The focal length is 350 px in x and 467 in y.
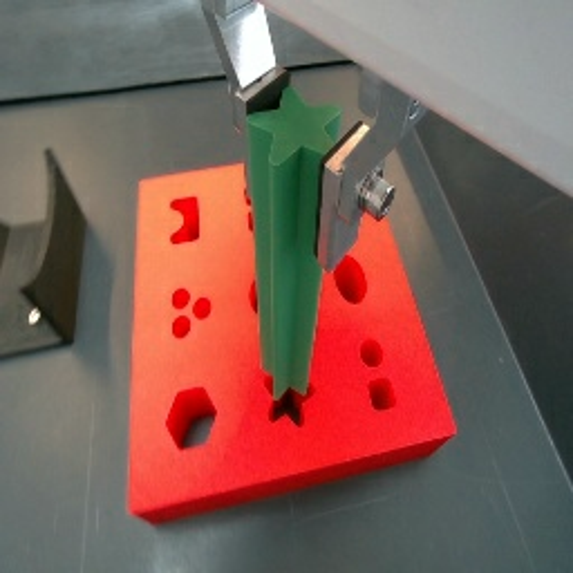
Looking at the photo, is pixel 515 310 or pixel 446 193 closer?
pixel 515 310

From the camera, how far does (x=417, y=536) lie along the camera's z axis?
0.265m

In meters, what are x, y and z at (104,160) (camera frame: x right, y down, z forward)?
(-0.216, -0.116, 0.426)

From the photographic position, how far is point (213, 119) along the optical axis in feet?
1.509

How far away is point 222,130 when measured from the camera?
17.77 inches

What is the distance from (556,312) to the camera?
0.291 metres

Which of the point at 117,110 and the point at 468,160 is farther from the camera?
the point at 117,110

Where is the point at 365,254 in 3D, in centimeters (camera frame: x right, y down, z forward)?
(7.7, -2.2, 31.1)

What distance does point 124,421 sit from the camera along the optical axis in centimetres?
29.7

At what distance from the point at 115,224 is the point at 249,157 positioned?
0.304 metres

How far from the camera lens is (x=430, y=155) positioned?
0.431 m

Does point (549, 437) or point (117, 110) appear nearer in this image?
point (549, 437)

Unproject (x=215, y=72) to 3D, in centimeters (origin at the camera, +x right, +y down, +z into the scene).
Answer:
(-9.0, -22.6, 49.0)

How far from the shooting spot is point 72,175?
1.360ft

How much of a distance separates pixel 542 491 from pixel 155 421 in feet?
1.005

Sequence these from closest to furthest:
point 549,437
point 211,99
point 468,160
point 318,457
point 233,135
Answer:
point 318,457
point 549,437
point 468,160
point 233,135
point 211,99

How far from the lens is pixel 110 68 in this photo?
47.3 cm

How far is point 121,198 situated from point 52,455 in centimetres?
21.6

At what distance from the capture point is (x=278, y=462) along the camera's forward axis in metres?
0.239

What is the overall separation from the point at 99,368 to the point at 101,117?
0.275m

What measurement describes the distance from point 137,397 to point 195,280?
3.30 inches

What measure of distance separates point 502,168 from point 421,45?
337 millimetres

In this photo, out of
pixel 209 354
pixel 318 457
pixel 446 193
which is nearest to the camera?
pixel 318 457
